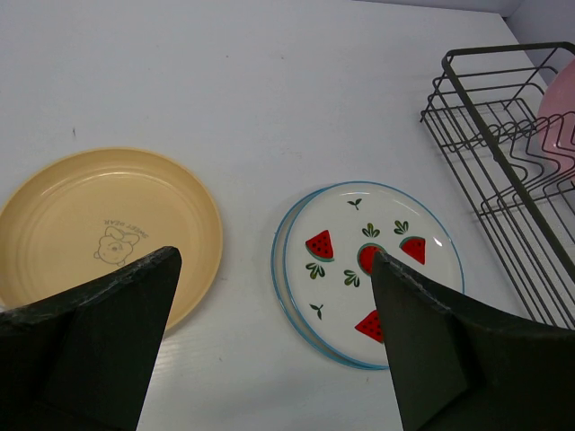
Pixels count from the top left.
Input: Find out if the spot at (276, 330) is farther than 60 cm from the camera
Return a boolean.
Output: false
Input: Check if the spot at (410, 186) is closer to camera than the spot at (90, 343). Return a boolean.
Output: false
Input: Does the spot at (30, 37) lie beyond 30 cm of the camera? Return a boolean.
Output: true
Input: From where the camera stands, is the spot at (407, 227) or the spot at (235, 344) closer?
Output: the spot at (235, 344)
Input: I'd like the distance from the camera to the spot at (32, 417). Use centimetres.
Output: 7.0 cm
